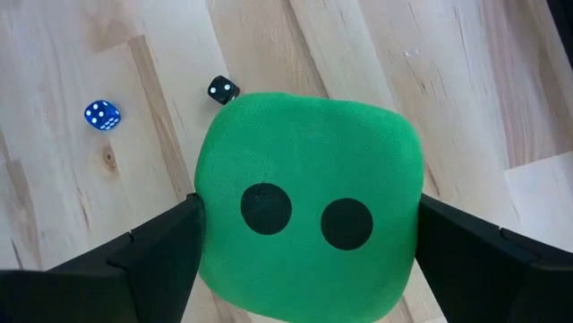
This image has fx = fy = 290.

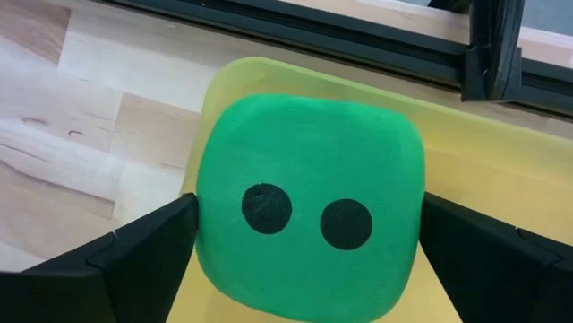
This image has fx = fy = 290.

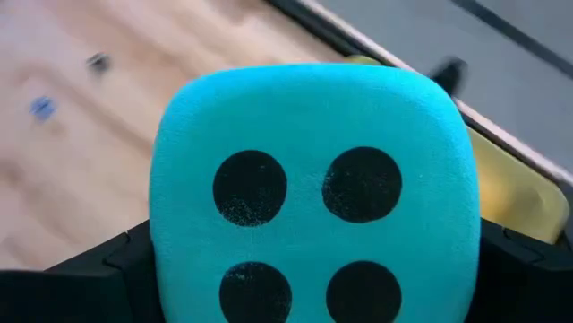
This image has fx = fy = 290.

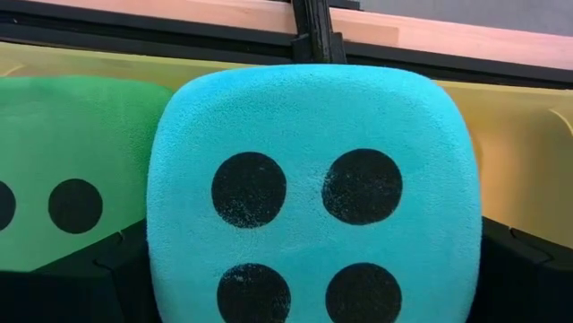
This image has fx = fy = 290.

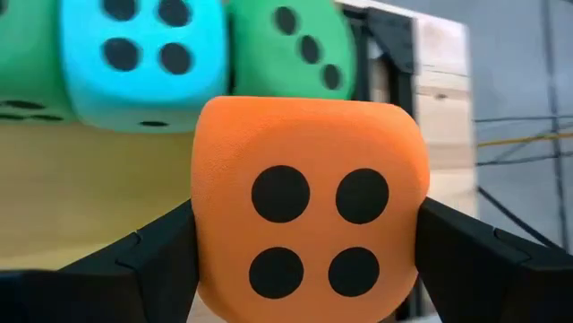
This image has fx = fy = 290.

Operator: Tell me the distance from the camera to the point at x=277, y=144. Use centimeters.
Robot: About 8.4 centimetres.
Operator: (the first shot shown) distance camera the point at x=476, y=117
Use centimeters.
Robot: About 15.7 centimetres.
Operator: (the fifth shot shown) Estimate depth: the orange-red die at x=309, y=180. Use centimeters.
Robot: About 8.7 centimetres.
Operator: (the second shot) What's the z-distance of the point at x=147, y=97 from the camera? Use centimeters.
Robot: About 19.2 centimetres.
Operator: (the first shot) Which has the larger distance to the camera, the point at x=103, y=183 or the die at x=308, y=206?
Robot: The point at x=103, y=183.
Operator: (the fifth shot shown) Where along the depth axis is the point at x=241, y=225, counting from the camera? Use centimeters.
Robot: About 8.6 centimetres.
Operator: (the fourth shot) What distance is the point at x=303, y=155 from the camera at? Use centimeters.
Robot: About 6.5 centimetres.
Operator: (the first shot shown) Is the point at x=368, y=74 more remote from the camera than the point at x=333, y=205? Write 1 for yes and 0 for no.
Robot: 1
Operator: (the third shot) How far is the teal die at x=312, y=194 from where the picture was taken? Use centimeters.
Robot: About 6.7 centimetres.
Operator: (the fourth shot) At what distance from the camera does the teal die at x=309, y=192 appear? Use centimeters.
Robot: About 6.6 centimetres.
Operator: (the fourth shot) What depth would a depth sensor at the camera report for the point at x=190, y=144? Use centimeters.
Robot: About 6.5 centimetres.
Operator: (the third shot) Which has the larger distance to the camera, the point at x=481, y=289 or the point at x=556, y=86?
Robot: The point at x=556, y=86.
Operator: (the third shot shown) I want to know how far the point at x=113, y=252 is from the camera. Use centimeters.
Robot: About 6.4 centimetres.
